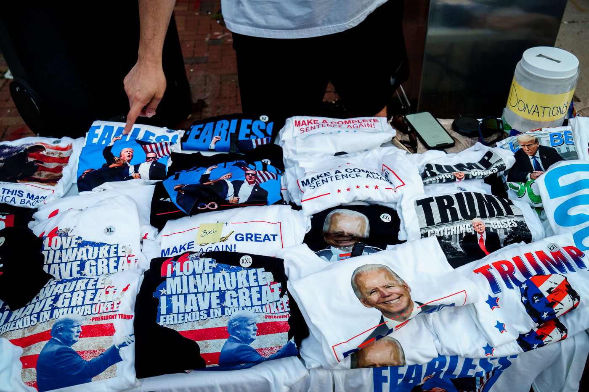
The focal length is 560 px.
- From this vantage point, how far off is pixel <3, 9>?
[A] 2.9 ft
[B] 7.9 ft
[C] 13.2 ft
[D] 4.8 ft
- [D]
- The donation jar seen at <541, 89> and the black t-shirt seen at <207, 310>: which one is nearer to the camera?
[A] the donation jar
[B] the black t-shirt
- [B]
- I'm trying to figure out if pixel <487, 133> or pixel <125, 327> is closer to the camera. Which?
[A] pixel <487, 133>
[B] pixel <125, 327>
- [B]
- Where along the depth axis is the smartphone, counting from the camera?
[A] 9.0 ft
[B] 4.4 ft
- [B]
